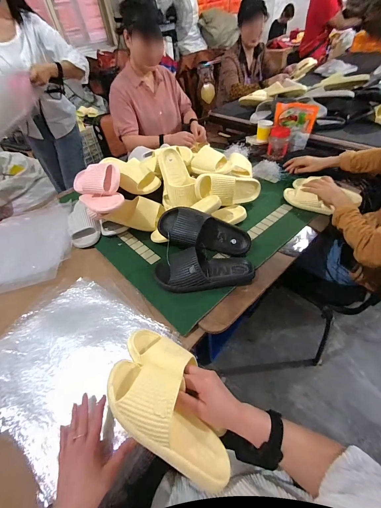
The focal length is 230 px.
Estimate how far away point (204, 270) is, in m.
0.621
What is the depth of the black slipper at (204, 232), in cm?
70.4
